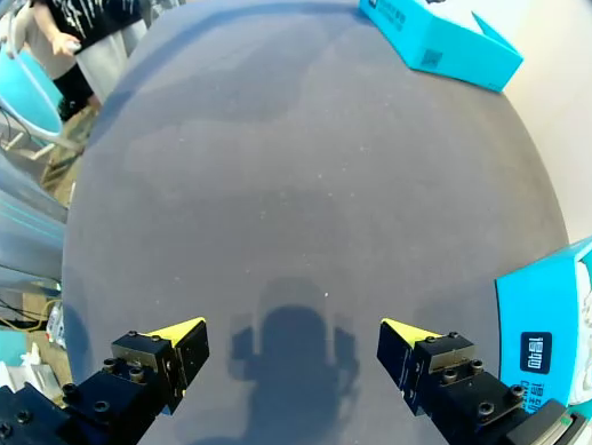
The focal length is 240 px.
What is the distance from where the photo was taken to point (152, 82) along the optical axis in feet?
1.175

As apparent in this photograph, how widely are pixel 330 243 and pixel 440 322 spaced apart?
6.52 inches

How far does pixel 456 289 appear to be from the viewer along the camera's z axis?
0.791 ft

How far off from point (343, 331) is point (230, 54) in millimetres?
501

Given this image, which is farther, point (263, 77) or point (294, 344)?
point (263, 77)

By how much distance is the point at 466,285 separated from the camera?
24.2 cm

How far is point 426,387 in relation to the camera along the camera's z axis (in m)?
0.059

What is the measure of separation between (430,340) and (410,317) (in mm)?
184

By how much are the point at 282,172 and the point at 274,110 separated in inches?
4.24

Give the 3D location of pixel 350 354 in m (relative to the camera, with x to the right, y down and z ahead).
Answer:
(0.058, 0.137, 0.221)

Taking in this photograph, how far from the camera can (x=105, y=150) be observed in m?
0.306

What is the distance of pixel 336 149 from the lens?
0.299 metres

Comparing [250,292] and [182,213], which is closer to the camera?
[250,292]

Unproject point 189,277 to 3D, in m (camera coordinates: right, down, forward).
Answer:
(-0.120, 0.060, 0.245)

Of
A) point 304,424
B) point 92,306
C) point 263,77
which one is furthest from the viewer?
point 263,77

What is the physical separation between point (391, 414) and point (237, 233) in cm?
28.0

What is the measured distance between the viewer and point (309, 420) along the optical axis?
19.5cm

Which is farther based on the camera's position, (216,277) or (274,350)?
(216,277)

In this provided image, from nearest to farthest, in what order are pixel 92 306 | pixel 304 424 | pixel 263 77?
1. pixel 304 424
2. pixel 92 306
3. pixel 263 77

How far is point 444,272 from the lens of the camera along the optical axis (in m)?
0.248

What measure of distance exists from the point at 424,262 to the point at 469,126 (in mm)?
286

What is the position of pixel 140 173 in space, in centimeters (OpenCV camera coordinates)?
(-22.3, -7.4, 28.9)

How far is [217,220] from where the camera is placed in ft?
0.876
